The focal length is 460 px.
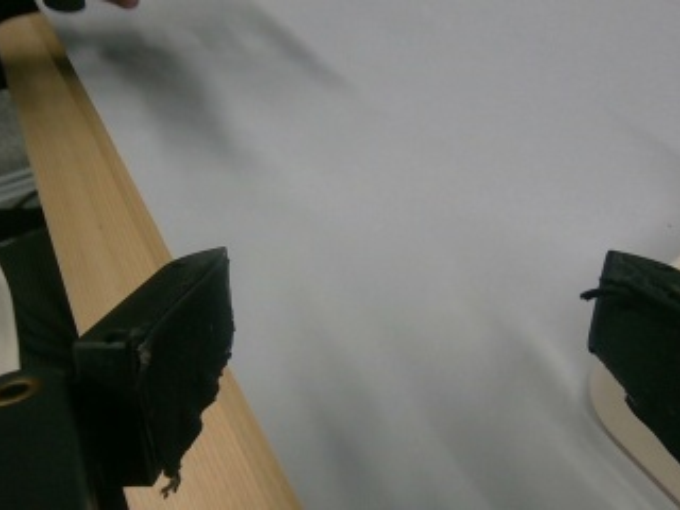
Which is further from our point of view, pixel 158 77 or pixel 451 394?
pixel 158 77

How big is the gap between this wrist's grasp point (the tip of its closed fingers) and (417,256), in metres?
0.124

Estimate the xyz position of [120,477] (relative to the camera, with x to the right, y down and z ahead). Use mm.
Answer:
(-31, 31, 66)

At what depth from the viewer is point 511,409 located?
0.600ft

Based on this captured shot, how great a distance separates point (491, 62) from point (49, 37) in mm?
380

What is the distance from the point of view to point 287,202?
0.260 m

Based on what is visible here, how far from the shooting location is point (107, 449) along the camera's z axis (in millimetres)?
65

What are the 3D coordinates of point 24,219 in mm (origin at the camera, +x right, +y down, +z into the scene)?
(-253, -28, 383)

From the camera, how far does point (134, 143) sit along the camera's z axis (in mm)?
300

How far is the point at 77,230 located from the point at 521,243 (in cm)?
25.1

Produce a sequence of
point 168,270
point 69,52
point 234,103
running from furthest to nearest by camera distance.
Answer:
point 69,52
point 234,103
point 168,270

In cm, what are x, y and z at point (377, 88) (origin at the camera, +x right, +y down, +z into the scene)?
(2.7, -11.8, 32.6)

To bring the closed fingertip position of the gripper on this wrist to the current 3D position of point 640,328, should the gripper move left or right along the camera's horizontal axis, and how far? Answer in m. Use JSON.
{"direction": "right", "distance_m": 0.037}

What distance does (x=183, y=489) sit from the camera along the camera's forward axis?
0.183 metres

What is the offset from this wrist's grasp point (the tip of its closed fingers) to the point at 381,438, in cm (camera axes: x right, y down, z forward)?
(0.1, 6.5, 6.7)

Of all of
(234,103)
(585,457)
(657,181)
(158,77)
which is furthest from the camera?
(158,77)

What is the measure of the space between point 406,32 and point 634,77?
0.575ft

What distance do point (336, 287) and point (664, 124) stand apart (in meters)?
0.245

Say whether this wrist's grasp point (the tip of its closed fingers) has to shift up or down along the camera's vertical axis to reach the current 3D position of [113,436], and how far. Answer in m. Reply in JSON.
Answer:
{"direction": "down", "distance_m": 0.019}

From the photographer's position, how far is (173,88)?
13.26 inches

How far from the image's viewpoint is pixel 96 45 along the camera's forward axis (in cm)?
37.9

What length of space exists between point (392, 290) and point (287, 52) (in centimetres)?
23.3

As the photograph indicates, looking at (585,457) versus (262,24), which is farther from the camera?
(262,24)

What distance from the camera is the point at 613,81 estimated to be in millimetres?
321

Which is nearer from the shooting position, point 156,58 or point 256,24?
point 156,58

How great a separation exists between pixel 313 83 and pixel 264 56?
57 millimetres

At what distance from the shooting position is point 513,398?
0.185 m
